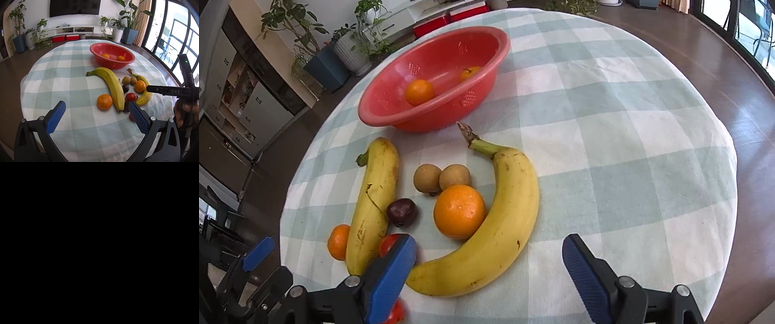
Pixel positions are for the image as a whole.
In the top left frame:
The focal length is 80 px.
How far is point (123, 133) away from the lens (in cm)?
14.1

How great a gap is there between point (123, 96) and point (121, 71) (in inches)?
5.95

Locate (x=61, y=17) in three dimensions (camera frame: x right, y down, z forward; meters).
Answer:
(-0.963, -1.685, 1.420)

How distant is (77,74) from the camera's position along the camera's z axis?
26.3cm

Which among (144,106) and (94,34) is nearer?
(144,106)

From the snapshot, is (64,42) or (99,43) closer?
(99,43)

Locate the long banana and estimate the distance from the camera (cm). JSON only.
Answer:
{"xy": [112, 84], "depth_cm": 21.0}

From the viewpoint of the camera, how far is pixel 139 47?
7.196ft

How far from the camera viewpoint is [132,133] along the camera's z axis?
0.14 metres

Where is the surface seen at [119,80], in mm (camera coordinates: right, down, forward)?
(61, 2, 210)

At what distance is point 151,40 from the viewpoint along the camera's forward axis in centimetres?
195.5

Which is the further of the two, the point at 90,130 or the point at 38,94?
the point at 38,94

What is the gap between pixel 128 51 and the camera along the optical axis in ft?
1.09

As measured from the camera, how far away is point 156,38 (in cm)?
174.9

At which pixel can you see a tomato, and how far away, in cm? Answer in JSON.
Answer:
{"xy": [131, 97], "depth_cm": 19.1}

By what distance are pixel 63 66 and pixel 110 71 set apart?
0.607 feet

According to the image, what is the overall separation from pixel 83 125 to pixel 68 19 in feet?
7.72

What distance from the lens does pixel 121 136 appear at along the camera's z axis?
0.444 ft

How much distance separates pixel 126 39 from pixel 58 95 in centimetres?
241.3
